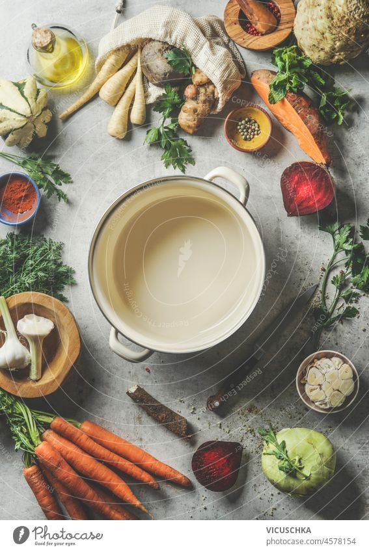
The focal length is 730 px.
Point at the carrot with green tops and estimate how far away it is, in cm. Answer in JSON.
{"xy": [133, 454], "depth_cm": 105.4}
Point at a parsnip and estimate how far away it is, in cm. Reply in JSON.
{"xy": [138, 97], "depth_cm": 105.7}
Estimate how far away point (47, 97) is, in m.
1.08
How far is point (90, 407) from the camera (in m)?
1.07
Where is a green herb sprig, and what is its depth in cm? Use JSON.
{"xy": [169, 132], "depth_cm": 105.4}
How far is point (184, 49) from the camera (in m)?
1.03
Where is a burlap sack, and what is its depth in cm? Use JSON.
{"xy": [180, 37], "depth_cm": 102.9}
